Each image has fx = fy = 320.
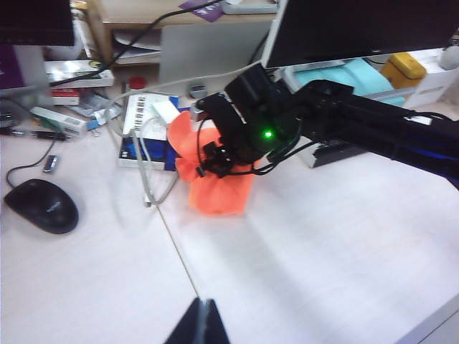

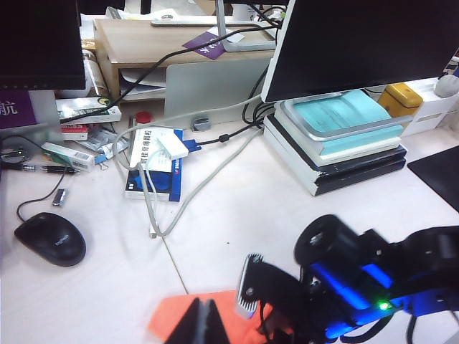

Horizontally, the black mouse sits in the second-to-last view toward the left.
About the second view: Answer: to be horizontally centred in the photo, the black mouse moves right.
